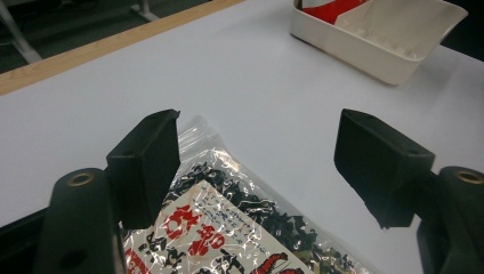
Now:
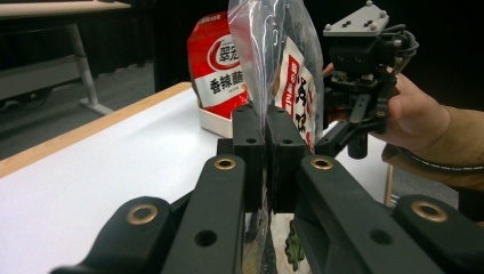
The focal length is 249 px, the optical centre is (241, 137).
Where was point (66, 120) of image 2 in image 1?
[119, 26]
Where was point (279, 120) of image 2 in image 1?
moved
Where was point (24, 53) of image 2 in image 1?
out of view
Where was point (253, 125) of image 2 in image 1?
moved
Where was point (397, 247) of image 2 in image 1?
on the gripper
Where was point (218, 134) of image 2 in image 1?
[311, 44]
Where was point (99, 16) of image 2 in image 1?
out of view
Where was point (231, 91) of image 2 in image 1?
out of view
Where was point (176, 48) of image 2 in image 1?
out of view
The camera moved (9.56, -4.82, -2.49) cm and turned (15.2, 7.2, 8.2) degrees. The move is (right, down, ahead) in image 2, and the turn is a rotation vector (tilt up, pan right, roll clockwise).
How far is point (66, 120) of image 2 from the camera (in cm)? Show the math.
In image 1: (119, 26)
Lens distortion: small
With the camera's turn undone = (119, 26) rotated by (-15.2, -7.2, -8.2) degrees = (78, 113)
Parallax in x = 78 - 66 = 12 px
Pixels from centre = 78 - 241 = -163 px
Depth = (focal length × move right - pixels from centre × move ahead) / parallax = (249 × 9.56 - (-163) × (-2.49)) / 12 = (2380.44 - 405.87) / 12 = 1974.57 / 12 = 164.5 cm
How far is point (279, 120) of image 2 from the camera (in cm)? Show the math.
In image 1: it moved, so can't triangulate
Depth ≈ 10.3 cm
